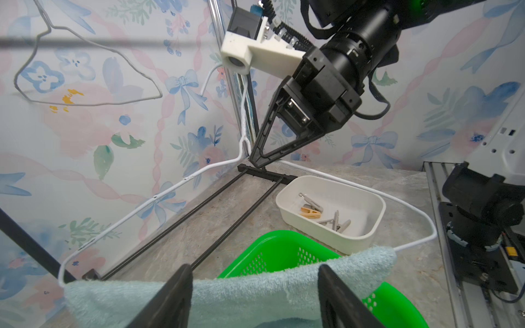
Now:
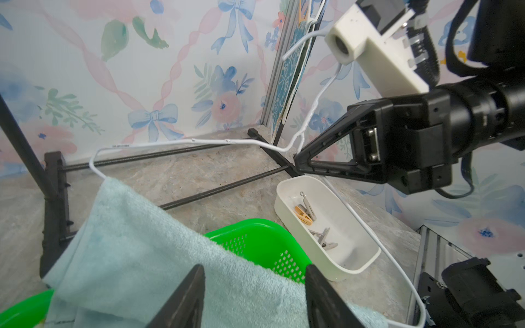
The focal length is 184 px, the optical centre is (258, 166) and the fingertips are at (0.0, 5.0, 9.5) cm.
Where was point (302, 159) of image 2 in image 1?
[256, 156]
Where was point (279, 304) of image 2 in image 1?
[286, 293]
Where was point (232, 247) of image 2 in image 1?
[254, 270]
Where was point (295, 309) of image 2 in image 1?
[304, 288]
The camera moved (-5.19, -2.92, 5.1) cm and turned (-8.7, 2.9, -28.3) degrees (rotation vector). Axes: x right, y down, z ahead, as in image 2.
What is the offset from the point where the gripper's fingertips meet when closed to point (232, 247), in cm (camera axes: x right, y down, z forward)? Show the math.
In image 1: (254, 270)
Lens distortion: small, but non-square pixels can throw off triangulation
Depth ≈ 31.0 cm
Right of the camera ≈ -4.5 cm
Down from the camera ≈ 12.7 cm
Offset = (right, down, depth) − fingertips = (-4.5, 12.7, 31.0) − (0.0, 5.0, 9.5) = (-4.5, 7.7, 21.5) cm
Between the fingers? no
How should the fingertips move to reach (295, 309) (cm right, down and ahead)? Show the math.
In image 1: (304, 288)
Lens distortion: small
Corrected for the turn = (304, 288) rotated by (8.7, -2.9, 28.3) degrees = (240, 256)
Disparity in x = 240 − 295 = -55 px
Pixels from centre = 240 − 258 = -18 px
Depth = (focal length × move right − pixels from centre × move ahead) ÷ disparity = (184 × (-5.19) − (-18) × 5.1) ÷ (-55) = (-954.96 − (-91.8)) ÷ (-55) = -863.16 ÷ (-55) = 15.7 cm
Right of the camera ≈ 3.2 cm
Down from the camera ≈ 11.4 cm
Offset = (right, down, depth) − fingertips = (3.2, 11.4, 15.7) − (0.0, 5.0, 9.5) = (3.2, 6.4, 6.2) cm
Between the fingers? no
